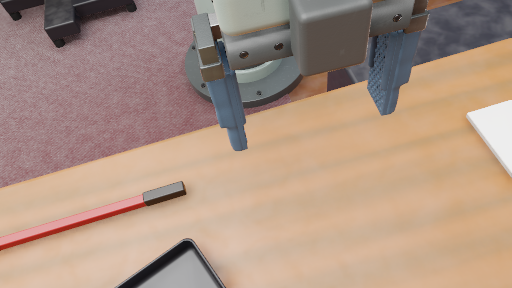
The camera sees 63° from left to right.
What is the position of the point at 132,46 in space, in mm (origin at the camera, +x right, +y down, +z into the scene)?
(-526, -415, 1788)

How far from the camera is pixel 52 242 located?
1.605ft

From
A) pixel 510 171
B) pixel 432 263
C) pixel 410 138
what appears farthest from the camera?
pixel 410 138

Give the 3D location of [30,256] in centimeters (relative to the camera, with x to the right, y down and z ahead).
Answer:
(-25.9, 12.9, 48.2)

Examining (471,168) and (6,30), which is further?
(6,30)

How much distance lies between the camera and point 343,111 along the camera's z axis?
547mm

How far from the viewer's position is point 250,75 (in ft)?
4.966

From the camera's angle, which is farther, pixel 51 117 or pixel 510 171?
pixel 51 117

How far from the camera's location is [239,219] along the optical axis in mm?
478

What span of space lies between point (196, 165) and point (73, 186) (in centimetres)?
15.8

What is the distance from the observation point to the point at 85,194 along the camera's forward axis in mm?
521

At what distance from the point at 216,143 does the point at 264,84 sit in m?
1.011

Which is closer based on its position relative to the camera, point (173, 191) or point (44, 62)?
point (173, 191)

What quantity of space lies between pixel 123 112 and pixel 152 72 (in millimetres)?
215

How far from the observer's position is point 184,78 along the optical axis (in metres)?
1.644

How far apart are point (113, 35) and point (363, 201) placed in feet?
5.424

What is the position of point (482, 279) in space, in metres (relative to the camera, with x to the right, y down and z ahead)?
(0.222, 0.133, 0.412)

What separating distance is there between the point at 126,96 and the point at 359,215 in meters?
1.341

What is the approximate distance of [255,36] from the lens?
199 millimetres

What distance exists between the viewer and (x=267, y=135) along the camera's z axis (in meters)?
0.540

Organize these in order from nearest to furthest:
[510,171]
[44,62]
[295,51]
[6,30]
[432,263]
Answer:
[295,51], [432,263], [510,171], [44,62], [6,30]

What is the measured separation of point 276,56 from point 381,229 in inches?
11.91

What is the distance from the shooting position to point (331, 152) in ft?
1.687
